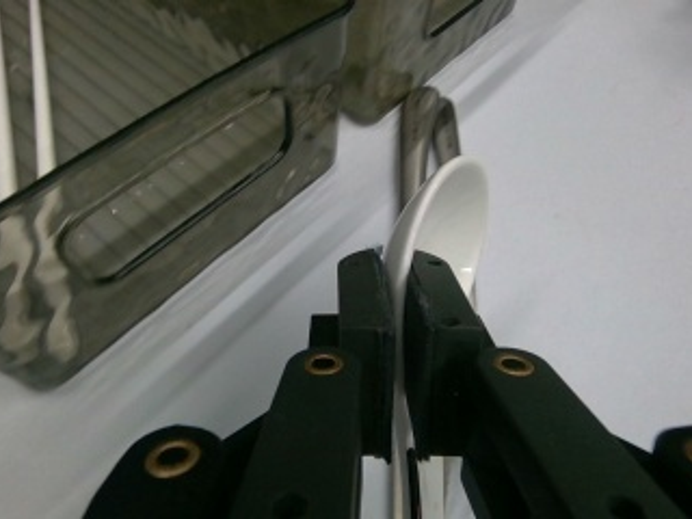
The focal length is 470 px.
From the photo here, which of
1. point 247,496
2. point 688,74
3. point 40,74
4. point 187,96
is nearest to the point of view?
point 247,496

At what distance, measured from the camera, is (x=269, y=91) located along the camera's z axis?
0.15 meters

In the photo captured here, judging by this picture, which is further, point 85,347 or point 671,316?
point 671,316

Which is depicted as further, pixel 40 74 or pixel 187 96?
pixel 40 74

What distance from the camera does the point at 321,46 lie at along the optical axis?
155 millimetres

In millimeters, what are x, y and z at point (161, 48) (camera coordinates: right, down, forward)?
(-99, -112, 249)

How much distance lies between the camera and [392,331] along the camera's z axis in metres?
0.08

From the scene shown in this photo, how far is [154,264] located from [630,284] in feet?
0.62

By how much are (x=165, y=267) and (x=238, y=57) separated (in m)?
0.12

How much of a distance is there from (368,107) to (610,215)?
0.405 feet

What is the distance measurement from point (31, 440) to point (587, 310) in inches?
8.18

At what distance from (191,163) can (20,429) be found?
0.12 meters

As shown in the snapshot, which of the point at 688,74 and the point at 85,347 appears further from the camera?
the point at 688,74

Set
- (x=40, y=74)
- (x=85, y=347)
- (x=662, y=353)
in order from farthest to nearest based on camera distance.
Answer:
(x=40, y=74) → (x=662, y=353) → (x=85, y=347)

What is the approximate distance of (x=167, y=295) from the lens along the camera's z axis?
0.18m

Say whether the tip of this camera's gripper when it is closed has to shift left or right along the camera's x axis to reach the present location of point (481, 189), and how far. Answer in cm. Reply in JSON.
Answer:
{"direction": "right", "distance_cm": 3.6}

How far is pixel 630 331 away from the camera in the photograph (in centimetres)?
18.6

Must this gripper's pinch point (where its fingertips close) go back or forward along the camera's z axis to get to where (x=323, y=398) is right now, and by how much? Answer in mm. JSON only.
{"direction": "back", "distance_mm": 49}

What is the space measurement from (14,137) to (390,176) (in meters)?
0.17

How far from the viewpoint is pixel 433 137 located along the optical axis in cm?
22.9

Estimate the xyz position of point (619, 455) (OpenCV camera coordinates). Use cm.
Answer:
(3.2, 2.3, 5.4)

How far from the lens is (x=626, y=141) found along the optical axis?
0.24 meters

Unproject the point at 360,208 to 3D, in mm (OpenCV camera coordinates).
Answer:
(6, -22, 208)

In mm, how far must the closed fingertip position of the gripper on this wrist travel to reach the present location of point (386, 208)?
100

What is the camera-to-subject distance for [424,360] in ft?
0.26

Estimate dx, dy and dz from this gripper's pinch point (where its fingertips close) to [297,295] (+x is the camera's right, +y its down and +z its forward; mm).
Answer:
(-29, 6, 72)

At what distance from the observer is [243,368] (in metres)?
0.17
